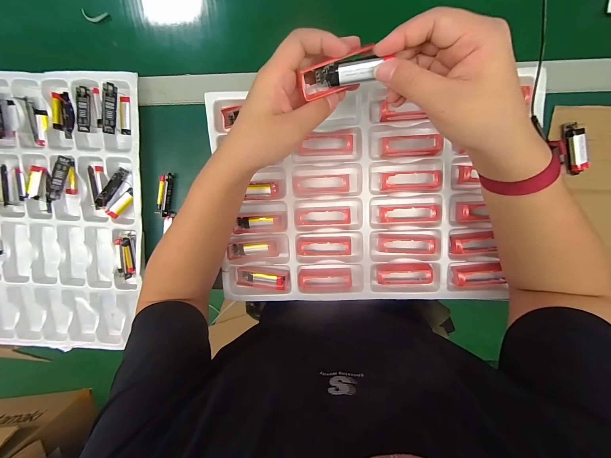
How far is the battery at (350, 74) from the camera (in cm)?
23.0
